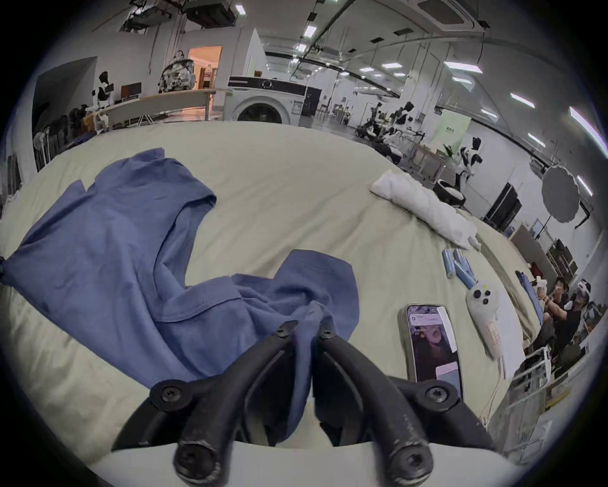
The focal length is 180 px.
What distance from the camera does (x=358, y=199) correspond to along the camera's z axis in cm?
34.0

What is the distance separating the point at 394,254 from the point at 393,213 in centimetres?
13.1

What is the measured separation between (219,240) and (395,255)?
23.9 cm

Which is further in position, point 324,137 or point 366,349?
point 324,137

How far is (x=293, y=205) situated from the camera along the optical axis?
10.81 inches

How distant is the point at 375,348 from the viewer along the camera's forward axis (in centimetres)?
14.7

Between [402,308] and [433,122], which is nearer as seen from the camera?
[402,308]

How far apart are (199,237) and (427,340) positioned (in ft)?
0.93

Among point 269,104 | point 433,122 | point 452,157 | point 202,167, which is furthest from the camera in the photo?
point 433,122

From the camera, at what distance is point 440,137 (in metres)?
3.28

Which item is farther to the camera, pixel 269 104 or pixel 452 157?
pixel 452 157

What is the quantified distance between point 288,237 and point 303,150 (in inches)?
14.46

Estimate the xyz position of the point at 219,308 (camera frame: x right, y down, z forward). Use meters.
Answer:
(-0.060, 0.046, 0.114)

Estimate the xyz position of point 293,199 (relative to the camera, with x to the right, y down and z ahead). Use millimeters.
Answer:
(-17, -71, 286)

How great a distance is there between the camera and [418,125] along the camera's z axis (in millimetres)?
4509

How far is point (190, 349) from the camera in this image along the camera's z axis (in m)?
0.09

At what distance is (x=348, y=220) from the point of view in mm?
279

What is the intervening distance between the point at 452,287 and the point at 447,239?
0.15 meters

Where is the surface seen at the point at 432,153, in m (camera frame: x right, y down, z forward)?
(3.043, -2.126, 3.210)

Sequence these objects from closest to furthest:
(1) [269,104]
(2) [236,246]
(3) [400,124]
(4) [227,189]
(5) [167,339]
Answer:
(5) [167,339], (2) [236,246], (4) [227,189], (1) [269,104], (3) [400,124]

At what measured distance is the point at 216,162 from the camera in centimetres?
32.6

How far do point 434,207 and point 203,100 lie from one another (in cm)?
152.3

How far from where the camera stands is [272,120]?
3.868 feet
